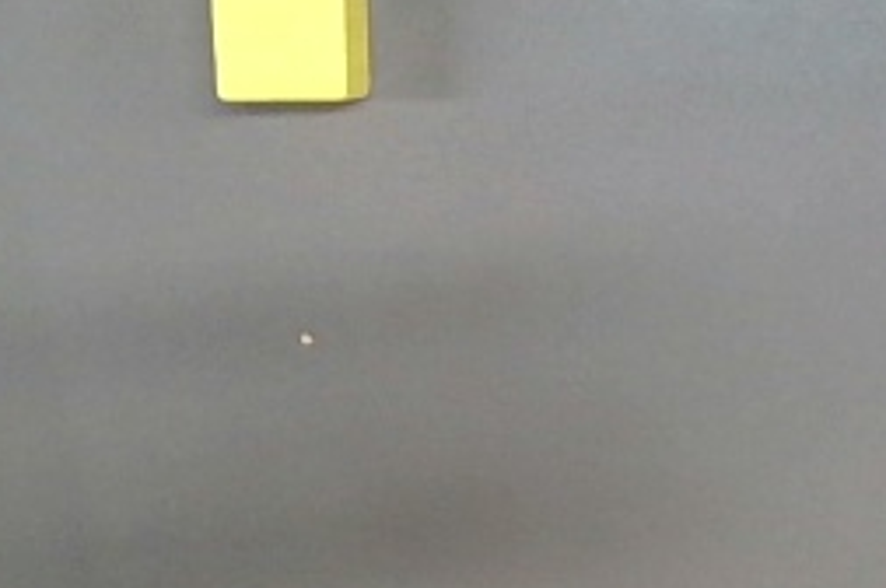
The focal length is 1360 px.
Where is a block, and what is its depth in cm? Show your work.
Pixel: (292, 43)
Endpoints: (215, 35), (369, 35)
Size in pixels = 369 - 215 = 154 px
Physical size ~ 5.6 cm
Depth = focal length * physical size / size in pixels = 1360 * 5.6 / 154 = 49.5 cm
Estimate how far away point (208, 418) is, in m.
0.587
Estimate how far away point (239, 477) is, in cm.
59.3
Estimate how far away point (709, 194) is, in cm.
56.3
